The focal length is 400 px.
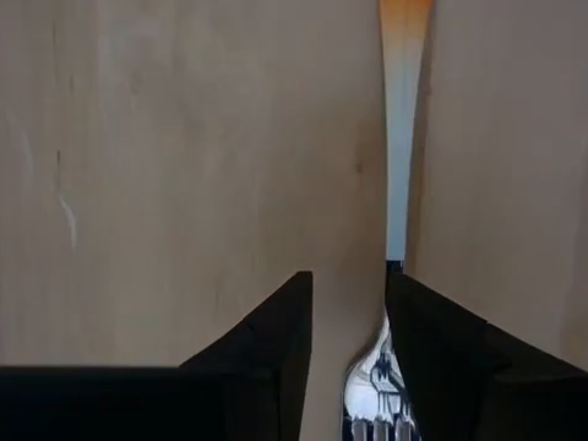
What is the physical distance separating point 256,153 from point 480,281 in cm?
7.4

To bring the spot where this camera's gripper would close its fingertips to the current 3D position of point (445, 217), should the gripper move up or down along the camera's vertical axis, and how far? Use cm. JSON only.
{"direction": "up", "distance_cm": 2.1}

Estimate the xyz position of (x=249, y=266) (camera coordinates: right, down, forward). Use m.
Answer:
(-0.013, 0.013, 0.116)

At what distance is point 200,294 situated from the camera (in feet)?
0.386

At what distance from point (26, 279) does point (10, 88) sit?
54 mm

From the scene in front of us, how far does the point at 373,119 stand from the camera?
10.9 cm

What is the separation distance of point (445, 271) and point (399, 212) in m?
0.022

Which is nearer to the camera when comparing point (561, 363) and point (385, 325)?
point (561, 363)

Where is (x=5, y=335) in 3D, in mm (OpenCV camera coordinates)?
(-86, 34, 122)

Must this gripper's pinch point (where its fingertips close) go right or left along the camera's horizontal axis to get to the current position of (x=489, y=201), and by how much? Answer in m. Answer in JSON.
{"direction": "right", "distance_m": 0.039}

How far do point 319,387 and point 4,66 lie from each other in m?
0.127

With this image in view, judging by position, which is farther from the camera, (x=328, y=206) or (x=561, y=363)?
(x=328, y=206)

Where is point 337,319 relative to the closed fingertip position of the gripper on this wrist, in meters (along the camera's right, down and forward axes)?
(-0.004, 0.009, 0.007)

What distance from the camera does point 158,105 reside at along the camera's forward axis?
0.112 meters

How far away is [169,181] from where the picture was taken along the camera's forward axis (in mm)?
114

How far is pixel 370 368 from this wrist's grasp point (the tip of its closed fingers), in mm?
24

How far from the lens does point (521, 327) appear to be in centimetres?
11.4

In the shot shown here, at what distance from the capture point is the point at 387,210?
111mm

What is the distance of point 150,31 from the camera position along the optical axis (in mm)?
109

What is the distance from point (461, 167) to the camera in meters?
0.109

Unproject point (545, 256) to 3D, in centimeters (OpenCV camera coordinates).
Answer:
(7.3, 1.1, 11.1)

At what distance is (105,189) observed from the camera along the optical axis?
11.5 cm

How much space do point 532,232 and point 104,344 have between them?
0.130 metres

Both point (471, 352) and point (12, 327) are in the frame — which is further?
point (12, 327)

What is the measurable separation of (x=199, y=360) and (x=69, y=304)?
78mm
